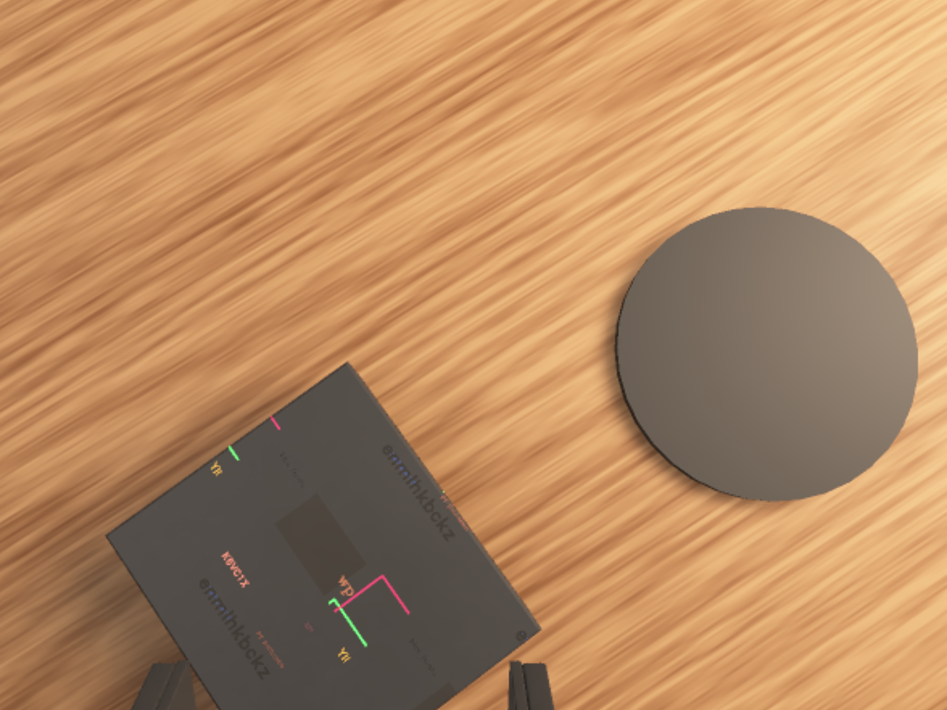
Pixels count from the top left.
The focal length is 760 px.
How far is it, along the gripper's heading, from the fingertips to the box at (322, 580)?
6.6 centimetres
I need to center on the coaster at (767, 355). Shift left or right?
right
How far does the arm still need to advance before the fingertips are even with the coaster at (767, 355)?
12.7 centimetres
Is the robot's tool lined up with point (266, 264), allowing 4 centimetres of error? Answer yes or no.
no
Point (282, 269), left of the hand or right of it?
left
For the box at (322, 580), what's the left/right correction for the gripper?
1.5 centimetres left
